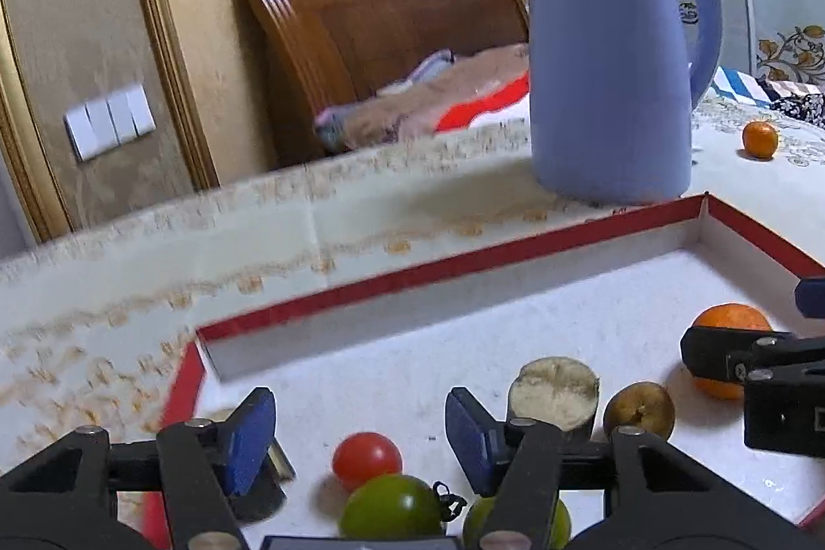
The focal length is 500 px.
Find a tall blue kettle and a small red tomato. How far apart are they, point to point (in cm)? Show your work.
Tall blue kettle: at (614, 87), depth ~ 31.8 cm
Small red tomato: at (364, 456), depth ~ 16.7 cm
Difference in the image plane ~ 28.0 cm
Depth difference = 31.8 - 16.7 = 15.1 cm
Straight-line distance = sqrt(difference in the image plane**2 + depth difference**2) = sqrt(28.0**2 + 15.1**2) = 31.8 cm
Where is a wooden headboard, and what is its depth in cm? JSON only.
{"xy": [345, 30], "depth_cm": 121.8}
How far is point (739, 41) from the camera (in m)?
2.275
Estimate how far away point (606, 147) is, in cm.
34.0
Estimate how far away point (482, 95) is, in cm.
114.0
